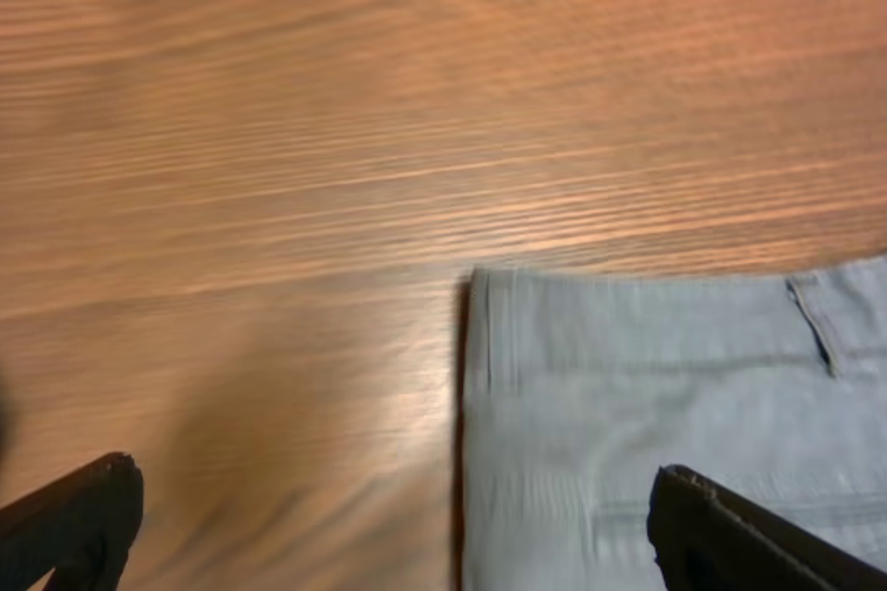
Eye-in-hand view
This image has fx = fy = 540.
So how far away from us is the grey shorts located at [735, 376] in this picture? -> About 23.8 cm.
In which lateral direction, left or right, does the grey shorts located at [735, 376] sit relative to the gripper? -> Right.
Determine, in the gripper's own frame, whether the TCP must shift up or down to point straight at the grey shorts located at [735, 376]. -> Down.
